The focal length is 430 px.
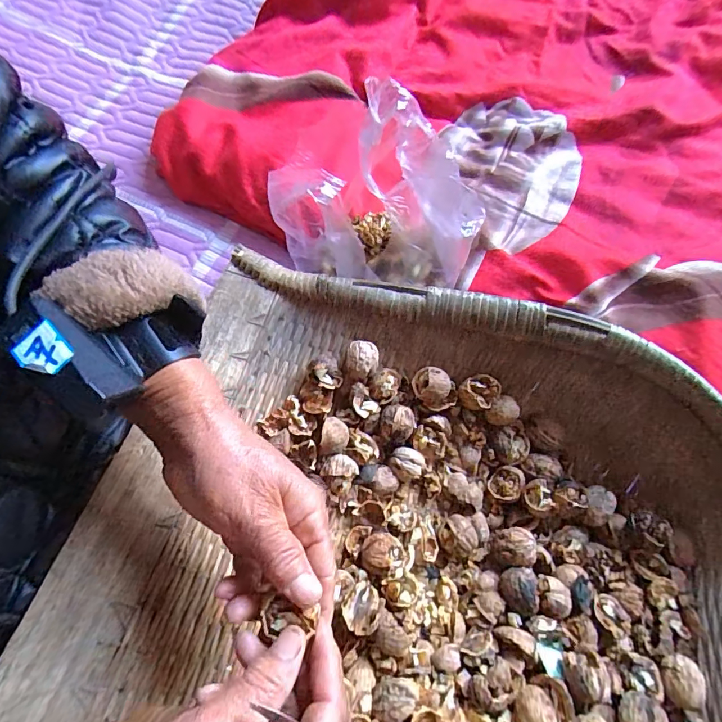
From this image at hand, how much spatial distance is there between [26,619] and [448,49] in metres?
0.716

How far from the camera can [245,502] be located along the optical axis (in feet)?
0.736

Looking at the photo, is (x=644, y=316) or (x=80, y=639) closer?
(x=80, y=639)

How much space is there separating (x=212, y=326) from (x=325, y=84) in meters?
0.373

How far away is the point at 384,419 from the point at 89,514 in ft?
0.746

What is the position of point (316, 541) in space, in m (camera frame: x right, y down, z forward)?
(-0.025, 0.102, 0.243)

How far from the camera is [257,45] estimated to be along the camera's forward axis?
0.578 m

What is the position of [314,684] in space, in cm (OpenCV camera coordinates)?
(-2.2, 15.1, 20.2)

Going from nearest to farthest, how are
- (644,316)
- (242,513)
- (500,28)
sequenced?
(242,513)
(644,316)
(500,28)

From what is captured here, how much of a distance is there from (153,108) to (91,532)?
0.575m

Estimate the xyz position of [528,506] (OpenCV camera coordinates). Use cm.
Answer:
(14.9, 12.9, 38.5)

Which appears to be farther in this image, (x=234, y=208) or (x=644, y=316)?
(x=234, y=208)

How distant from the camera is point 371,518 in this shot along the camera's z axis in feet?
1.180

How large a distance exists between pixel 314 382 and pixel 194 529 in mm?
144

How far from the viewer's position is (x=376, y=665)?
1.030 feet

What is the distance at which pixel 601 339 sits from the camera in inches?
14.52

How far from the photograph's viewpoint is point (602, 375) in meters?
0.386

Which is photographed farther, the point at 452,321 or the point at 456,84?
the point at 456,84

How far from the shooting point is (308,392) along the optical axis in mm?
374

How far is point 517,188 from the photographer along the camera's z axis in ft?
1.703

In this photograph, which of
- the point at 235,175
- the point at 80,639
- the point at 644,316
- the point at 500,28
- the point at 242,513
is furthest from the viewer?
the point at 500,28

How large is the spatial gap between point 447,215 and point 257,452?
0.289 meters

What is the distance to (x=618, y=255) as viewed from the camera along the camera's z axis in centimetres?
46.6
